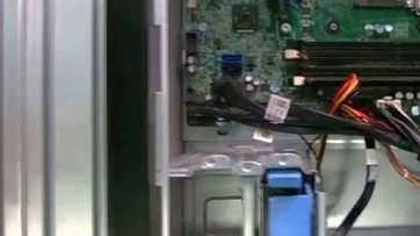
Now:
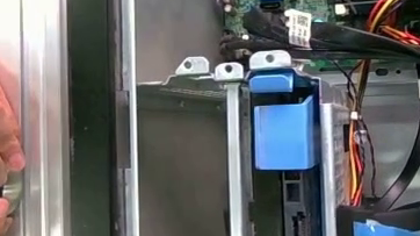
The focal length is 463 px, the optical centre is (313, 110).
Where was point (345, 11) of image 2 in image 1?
[301, 82]
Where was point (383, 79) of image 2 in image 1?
hidden
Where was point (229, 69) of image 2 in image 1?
[247, 166]
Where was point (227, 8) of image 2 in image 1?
[191, 69]
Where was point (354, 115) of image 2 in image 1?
hidden
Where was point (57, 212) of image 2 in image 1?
out of view
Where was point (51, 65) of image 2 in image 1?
out of view
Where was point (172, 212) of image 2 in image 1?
out of view
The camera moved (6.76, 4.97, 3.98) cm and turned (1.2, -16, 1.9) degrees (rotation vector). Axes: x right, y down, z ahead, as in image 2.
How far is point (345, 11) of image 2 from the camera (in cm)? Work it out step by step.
Match in image 1: (301, 82)
Lens distortion: small
Corrected for the turn = (301, 82) rotated by (-1.2, 16, -1.9) degrees = (432, 89)
Parallax in x = 432 - 345 = 87 px
Pixels from centre = 432 - 313 = 119 px
Depth = (focal length · move right - pixels from centre · move ahead) / parallax = (463 · 6.76 - 119 · 3.98) / 87 = (3129.88 - 473.62) / 87 = 2656.26 / 87 = 30.5 cm
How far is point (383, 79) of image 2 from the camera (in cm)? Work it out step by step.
Match in image 1: hidden, so can't triangulate
Depth ≈ 32.9 cm
